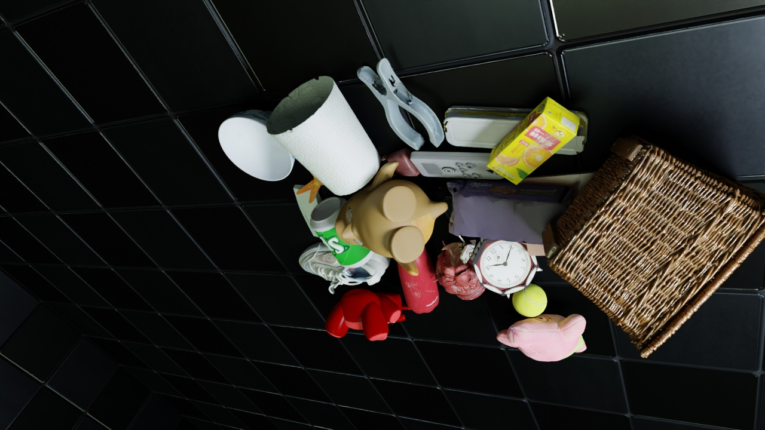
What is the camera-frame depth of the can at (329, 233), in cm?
111.1
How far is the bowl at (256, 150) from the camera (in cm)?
99.2
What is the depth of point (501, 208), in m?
0.865
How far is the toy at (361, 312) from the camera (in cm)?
124.0
